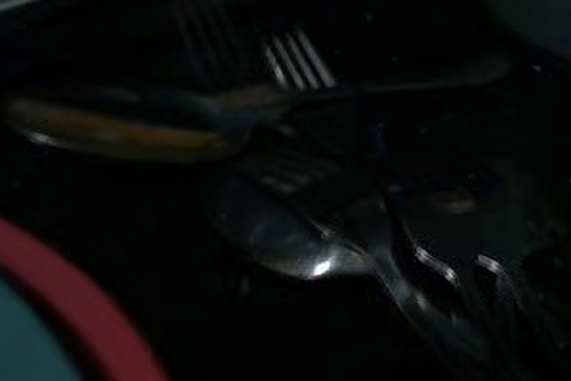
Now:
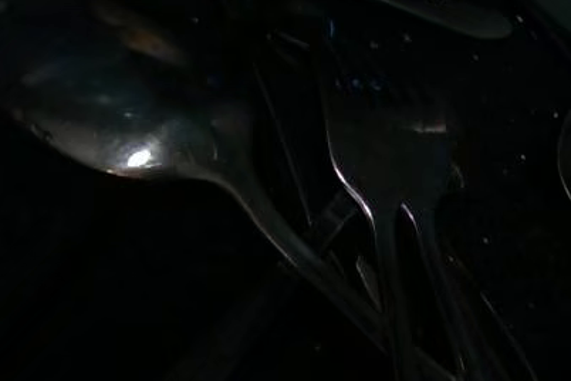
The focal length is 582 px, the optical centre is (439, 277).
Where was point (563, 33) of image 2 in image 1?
out of view
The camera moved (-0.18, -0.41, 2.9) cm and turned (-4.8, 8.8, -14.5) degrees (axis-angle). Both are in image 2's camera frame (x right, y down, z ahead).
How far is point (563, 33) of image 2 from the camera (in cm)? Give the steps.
Match in image 1: out of view, so can't triangulate
Depth ≈ 24.4 cm
